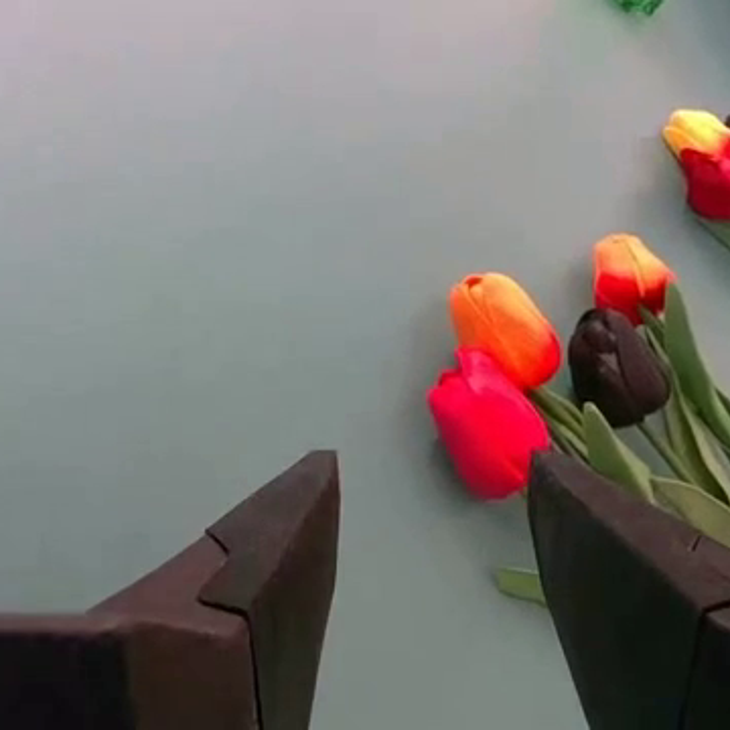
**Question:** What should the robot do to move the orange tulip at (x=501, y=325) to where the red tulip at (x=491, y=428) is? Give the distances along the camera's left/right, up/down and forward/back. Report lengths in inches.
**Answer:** 0.3 inches left, 1.3 inches down and 0.7 inches back

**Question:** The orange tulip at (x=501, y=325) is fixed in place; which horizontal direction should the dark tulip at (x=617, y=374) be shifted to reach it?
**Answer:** left

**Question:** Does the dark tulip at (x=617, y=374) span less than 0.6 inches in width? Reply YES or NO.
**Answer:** NO

